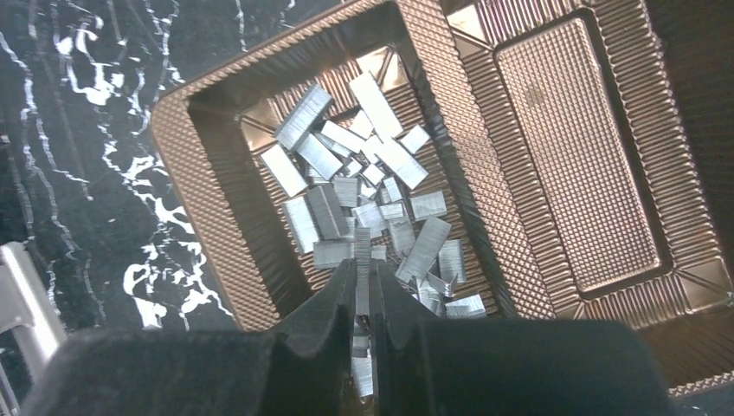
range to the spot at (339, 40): 0.159 m
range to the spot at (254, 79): 0.164 m
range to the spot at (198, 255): 0.216 m
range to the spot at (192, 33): 0.197 m
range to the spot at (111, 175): 0.213 m
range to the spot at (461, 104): 0.143 m
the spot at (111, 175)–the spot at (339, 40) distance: 0.155 m
